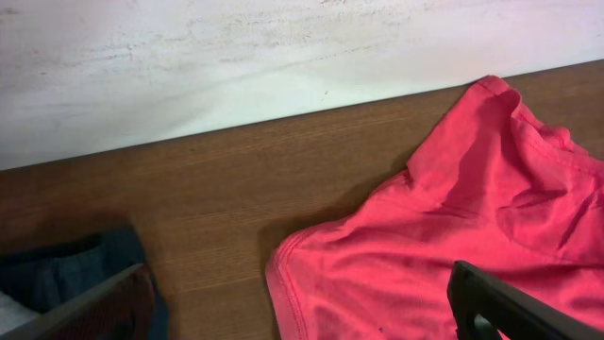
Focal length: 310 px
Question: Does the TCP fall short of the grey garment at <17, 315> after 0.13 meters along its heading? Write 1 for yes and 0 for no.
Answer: 0

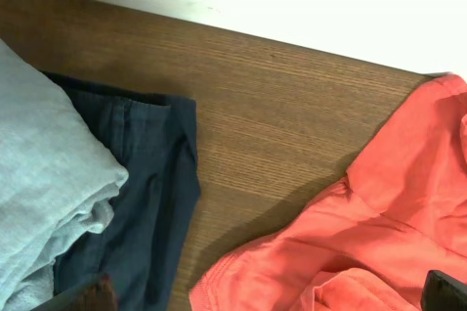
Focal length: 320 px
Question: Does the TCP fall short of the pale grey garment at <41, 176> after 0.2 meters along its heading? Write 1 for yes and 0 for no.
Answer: 0

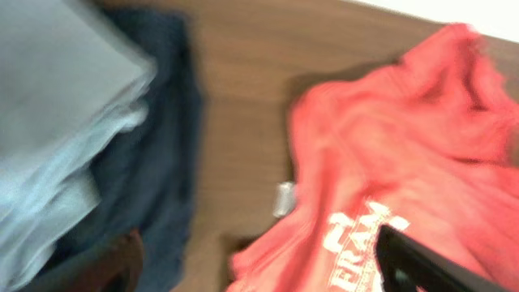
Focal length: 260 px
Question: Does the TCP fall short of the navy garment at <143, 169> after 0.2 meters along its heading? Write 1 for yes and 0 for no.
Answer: 0

